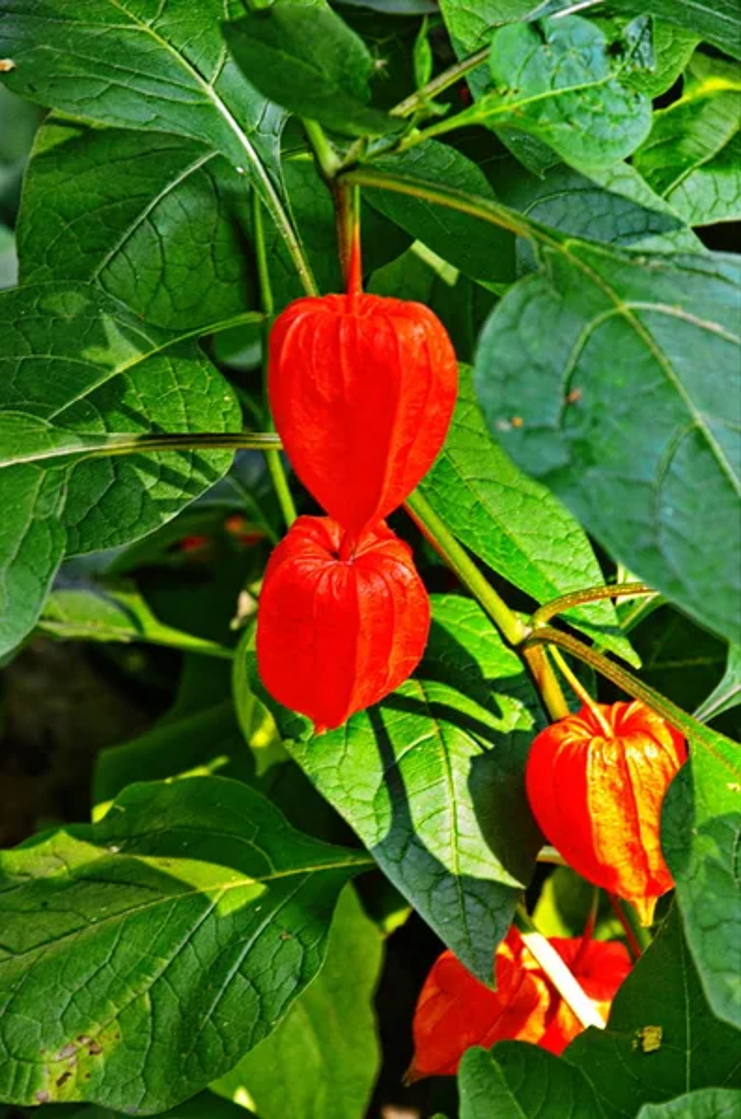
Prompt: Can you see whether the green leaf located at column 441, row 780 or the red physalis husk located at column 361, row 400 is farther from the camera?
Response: The green leaf.

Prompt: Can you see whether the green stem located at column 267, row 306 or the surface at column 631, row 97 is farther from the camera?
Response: The green stem located at column 267, row 306.

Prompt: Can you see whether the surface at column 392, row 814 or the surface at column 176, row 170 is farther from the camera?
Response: The surface at column 176, row 170.

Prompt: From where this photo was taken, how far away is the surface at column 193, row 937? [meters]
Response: 0.567 m.

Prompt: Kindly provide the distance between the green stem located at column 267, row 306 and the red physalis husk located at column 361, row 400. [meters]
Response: 0.152 m.

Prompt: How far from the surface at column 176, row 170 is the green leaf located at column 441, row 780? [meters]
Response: 0.182 m.

